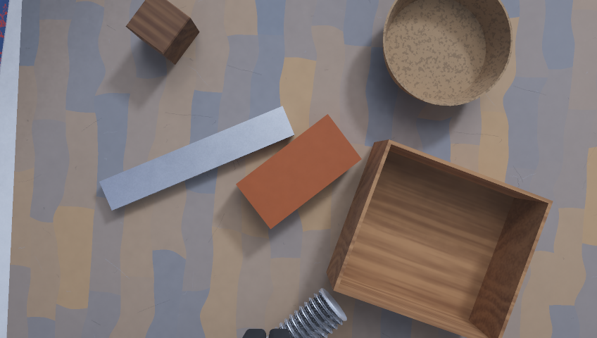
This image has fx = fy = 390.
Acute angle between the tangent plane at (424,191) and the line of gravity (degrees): 90 degrees
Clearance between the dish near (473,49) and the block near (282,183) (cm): 3.7 centimeters
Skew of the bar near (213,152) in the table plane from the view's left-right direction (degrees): 23 degrees
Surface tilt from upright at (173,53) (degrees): 0 degrees
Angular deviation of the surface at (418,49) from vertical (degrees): 90 degrees
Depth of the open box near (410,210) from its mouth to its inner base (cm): 2.8 centimeters
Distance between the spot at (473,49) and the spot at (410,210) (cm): 9.2 centimeters
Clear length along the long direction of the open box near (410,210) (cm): 8.1 centimeters
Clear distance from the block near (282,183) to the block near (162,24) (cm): 6.9 centimeters
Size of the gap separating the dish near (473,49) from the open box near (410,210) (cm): 2.5 centimeters
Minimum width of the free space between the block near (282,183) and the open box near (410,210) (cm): 0.6 centimeters
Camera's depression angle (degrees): 87 degrees
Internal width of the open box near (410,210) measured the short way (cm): 7.2 centimeters
